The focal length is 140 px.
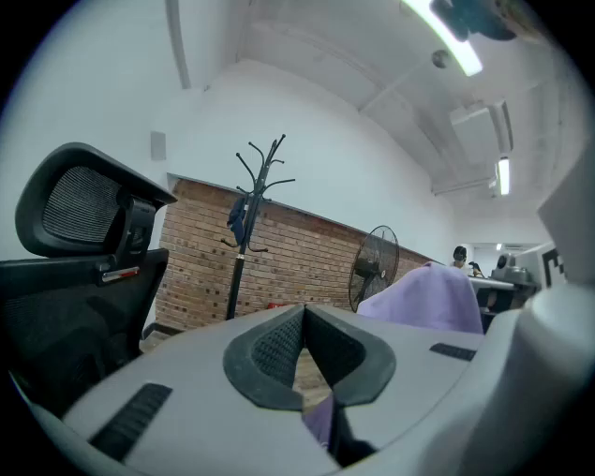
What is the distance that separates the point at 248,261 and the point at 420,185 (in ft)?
9.49

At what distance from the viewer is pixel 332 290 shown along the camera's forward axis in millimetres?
1451

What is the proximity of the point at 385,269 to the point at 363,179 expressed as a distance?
981 millimetres

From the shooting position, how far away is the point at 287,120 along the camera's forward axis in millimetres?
1125

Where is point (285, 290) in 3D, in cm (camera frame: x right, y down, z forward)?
(-11.5, 49.0, 128.3)

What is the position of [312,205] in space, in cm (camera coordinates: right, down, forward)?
(13.1, -28.5, 121.8)

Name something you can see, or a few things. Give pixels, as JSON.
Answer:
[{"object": "garment", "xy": [424, 300]}]

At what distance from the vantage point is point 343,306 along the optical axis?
151.1 centimetres

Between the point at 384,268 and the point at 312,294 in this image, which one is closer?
the point at 384,268

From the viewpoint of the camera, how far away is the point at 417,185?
186.5cm

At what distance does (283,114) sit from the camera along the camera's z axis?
111.1 cm

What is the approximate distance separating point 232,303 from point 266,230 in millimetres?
667

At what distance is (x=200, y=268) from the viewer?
3.418 feet

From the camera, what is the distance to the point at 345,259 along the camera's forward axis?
1.51m

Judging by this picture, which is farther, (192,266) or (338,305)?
(338,305)

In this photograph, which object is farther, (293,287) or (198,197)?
(293,287)

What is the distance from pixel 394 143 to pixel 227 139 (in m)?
2.27

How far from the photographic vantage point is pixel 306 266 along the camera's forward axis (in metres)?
1.35
